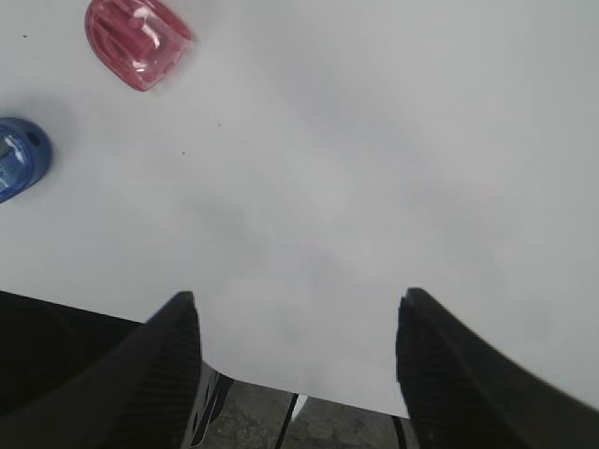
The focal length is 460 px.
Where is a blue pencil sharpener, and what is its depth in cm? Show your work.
Pixel: (25, 149)
Opposite edges: (25, 121), (25, 189)
Size in the image = 189 - 121 = 68 px
True size ≈ 3.3 cm
Depth = focal length · true size / size in the image = 460 · 3.3 / 68 = 22.3 cm
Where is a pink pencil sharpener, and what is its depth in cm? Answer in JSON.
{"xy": [136, 36], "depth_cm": 20.6}
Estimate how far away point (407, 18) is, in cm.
22.0
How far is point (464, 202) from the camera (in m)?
0.250
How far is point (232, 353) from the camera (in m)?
0.279
